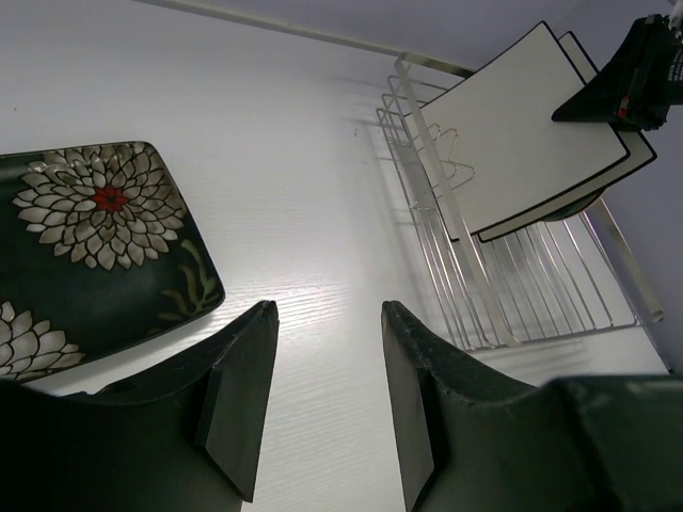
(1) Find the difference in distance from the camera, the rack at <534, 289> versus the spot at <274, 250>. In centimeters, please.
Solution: 17.5 cm
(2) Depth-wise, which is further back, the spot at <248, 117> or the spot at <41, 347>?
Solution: the spot at <248, 117>
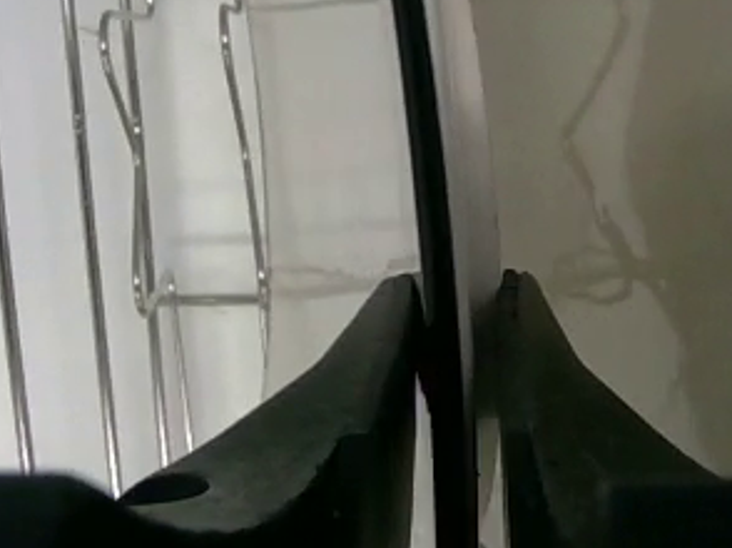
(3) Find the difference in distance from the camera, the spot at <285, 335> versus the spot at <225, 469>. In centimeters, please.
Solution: 27.0 cm
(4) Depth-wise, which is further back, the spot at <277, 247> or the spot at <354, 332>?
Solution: the spot at <277, 247>
